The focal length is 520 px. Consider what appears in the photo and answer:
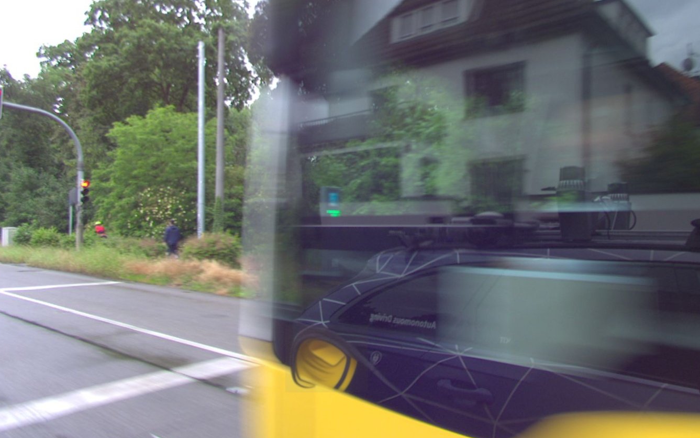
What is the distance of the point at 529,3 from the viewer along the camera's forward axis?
116 cm

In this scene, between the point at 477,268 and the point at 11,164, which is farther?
the point at 11,164

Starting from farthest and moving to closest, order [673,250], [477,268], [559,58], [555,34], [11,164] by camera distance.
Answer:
1. [11,164]
2. [477,268]
3. [673,250]
4. [559,58]
5. [555,34]

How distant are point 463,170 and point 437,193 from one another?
1.50 metres

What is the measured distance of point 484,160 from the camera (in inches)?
539

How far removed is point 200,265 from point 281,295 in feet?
12.9

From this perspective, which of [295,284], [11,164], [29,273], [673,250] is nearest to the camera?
[673,250]

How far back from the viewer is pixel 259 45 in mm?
1413

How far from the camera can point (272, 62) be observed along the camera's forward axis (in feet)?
5.52

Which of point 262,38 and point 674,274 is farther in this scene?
point 674,274

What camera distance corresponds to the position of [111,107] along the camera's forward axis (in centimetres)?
3811

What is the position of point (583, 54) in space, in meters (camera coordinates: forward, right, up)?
(1.19, 0.54, 0.37)

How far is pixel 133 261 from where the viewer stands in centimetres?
1568

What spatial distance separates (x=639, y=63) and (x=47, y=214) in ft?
137

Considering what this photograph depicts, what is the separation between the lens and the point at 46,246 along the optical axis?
939 inches

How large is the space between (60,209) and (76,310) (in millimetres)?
32532

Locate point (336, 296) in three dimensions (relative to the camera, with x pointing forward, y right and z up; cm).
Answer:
(990, -25, -142)

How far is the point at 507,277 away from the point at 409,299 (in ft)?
14.2

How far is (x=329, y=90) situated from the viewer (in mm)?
1380

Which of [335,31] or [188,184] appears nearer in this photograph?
[335,31]

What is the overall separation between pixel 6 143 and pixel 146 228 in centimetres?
3096

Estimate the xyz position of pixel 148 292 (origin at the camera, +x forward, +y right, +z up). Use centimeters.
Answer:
(1312, -499, -176)

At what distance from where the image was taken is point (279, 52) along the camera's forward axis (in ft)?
5.09
